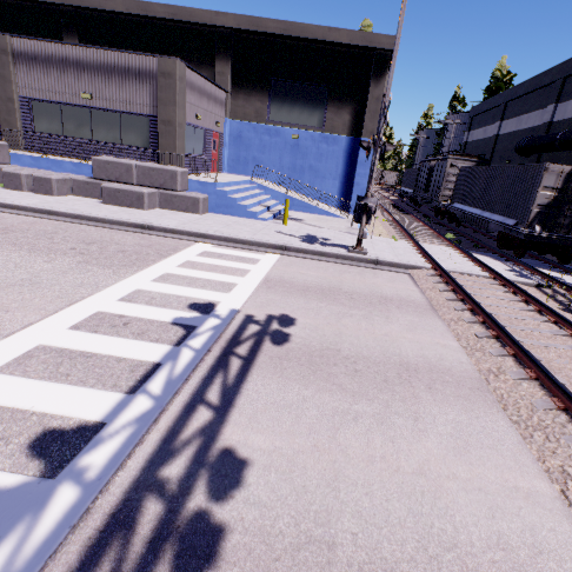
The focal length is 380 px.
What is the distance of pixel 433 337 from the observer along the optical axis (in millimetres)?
7689

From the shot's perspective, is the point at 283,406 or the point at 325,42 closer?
the point at 283,406

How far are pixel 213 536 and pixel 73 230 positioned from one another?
1236cm

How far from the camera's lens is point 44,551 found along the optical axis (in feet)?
9.60

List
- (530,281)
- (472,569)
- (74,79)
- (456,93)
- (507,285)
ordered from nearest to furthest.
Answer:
(472,569)
(507,285)
(530,281)
(74,79)
(456,93)

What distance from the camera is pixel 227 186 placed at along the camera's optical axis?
19.9 meters

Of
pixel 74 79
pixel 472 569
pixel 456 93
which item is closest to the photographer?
pixel 472 569

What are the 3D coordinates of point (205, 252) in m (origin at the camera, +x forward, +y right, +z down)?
(12.28, -2.51, -1.03)

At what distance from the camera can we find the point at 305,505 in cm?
347

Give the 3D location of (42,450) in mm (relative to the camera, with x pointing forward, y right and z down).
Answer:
(3898, -2423, 1660)

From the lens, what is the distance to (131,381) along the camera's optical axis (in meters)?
5.16

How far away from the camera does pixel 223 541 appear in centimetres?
308

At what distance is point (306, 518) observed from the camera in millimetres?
3338

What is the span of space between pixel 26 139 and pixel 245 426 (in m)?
22.4

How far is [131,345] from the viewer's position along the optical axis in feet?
20.0

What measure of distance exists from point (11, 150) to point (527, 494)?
25.4 m

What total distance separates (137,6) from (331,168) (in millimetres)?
15177

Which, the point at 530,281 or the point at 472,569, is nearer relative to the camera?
the point at 472,569

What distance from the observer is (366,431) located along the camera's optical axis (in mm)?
4582

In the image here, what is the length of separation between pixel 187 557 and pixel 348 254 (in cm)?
1120

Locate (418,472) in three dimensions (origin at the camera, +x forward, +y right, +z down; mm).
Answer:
(3981, 1481, 2086)

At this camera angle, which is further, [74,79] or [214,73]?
[214,73]

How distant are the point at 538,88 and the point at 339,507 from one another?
32.6 metres
